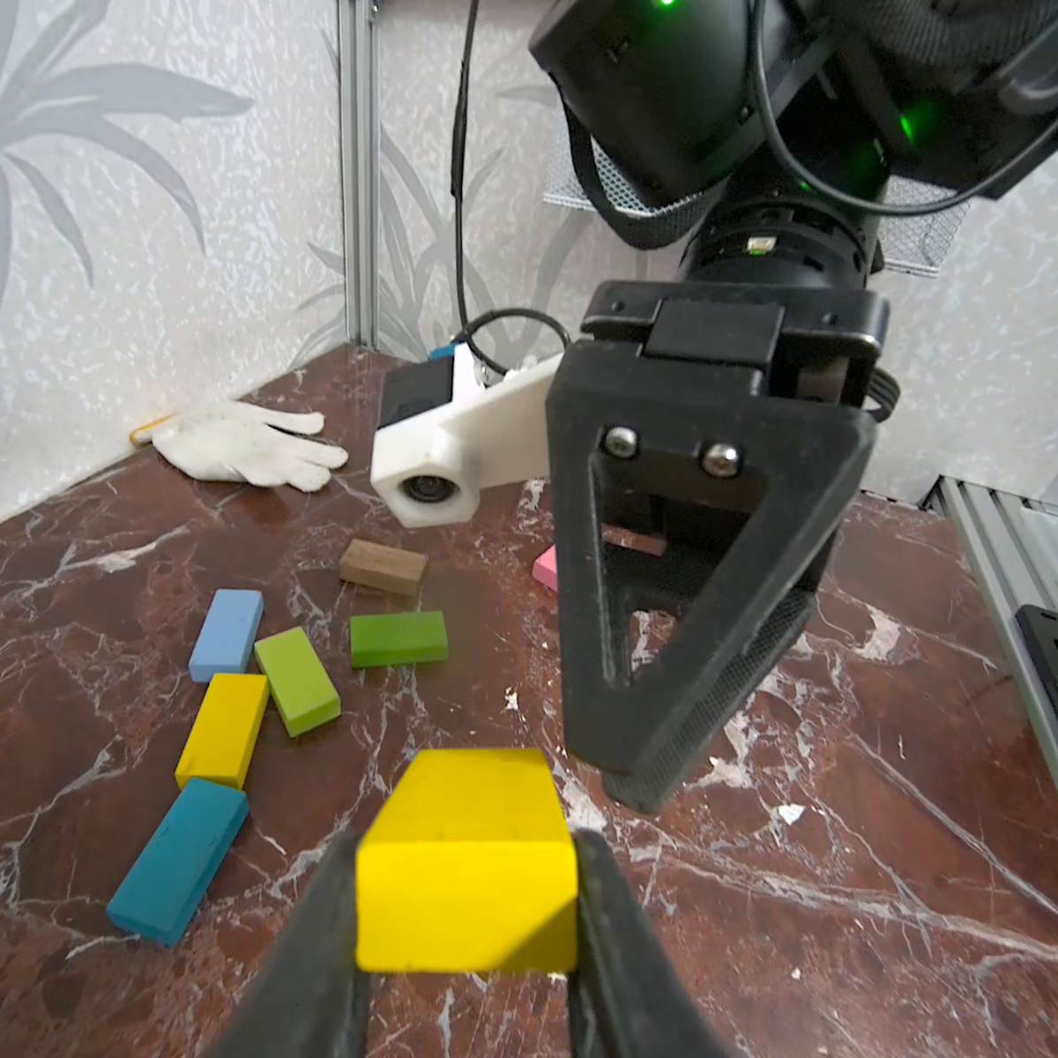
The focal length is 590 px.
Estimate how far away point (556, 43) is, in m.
0.158
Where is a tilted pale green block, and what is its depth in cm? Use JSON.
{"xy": [296, 679], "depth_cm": 34.2}
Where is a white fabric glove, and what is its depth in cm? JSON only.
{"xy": [249, 443], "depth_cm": 54.1}
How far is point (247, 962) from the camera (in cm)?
24.7
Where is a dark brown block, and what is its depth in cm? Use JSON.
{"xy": [383, 567], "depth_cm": 42.4}
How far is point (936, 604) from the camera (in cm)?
47.8
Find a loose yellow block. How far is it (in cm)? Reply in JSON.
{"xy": [222, 729], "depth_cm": 31.2}
